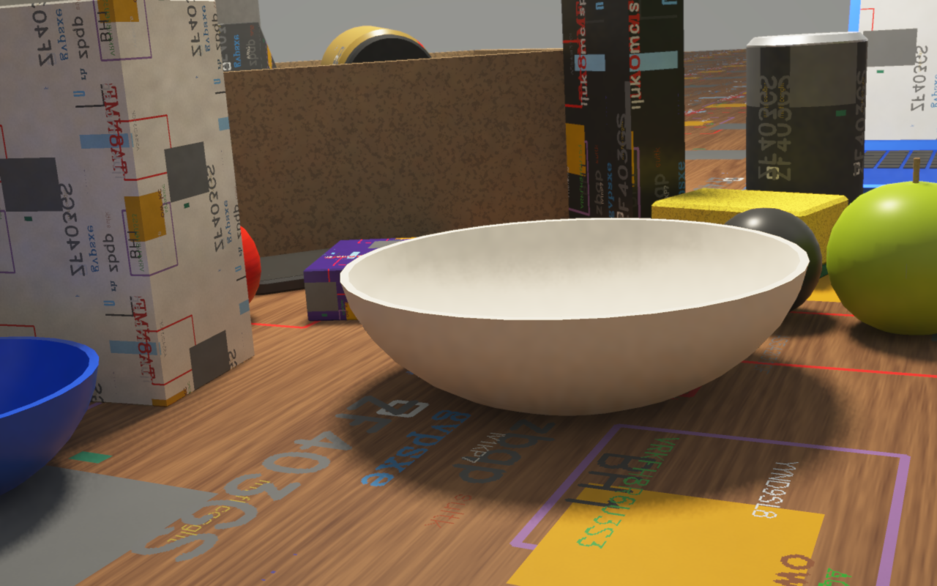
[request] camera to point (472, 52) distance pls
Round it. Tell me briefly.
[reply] Point (472, 52) sits about 0.93 metres away.
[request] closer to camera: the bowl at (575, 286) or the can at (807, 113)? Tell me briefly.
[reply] The bowl is closer.
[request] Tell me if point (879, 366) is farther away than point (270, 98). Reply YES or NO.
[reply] NO
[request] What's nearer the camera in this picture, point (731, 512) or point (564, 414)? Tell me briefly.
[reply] That's point (731, 512).
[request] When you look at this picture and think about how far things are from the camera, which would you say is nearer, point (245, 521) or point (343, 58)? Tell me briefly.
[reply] Point (245, 521) is the nearer one.
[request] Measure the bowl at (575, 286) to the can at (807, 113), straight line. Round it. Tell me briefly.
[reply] About 0.20 metres, straight-line.
